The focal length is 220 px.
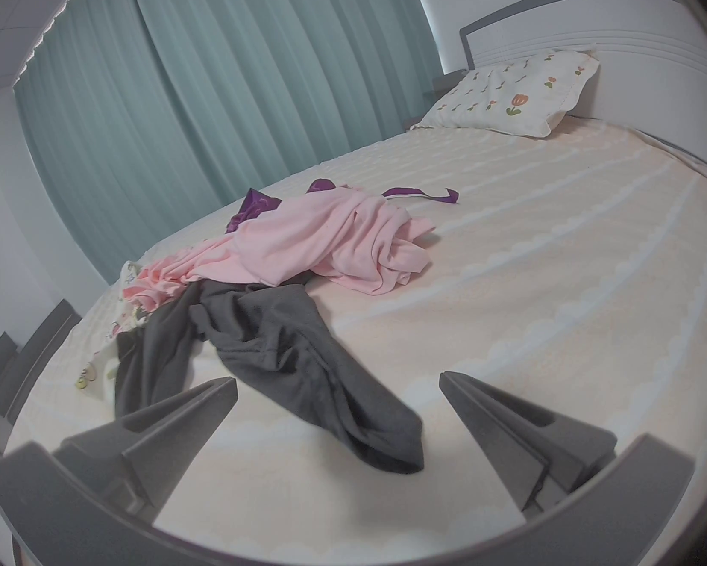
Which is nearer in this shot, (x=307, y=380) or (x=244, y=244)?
(x=307, y=380)

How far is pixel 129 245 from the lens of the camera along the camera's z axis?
4.198 ft

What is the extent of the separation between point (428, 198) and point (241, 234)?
25.8 centimetres

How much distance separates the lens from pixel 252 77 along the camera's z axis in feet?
2.798

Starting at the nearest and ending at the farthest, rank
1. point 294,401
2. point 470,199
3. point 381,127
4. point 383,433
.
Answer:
point 383,433 → point 294,401 → point 470,199 → point 381,127

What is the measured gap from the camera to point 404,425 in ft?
0.336

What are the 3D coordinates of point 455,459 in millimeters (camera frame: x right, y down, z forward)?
(52, 87, 89)

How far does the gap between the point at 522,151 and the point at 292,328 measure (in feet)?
1.733

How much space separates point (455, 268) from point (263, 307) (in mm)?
172

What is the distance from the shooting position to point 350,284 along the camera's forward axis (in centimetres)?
20.8

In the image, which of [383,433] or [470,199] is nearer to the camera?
[383,433]

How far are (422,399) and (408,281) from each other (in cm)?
10.2

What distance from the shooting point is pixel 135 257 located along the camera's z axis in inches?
52.91

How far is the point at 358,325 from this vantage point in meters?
0.176

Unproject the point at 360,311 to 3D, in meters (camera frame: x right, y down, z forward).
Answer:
(0.006, 0.024, 0.186)

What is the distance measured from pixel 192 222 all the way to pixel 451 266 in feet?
5.470

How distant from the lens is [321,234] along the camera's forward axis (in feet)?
0.653

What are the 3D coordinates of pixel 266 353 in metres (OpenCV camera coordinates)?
(-0.062, 0.051, 0.149)

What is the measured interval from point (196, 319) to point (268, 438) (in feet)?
0.508

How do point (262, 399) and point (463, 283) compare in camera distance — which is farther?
point (463, 283)

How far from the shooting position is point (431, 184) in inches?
13.59

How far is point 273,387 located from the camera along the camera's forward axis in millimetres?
141

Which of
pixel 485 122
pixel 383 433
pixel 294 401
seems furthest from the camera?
pixel 485 122
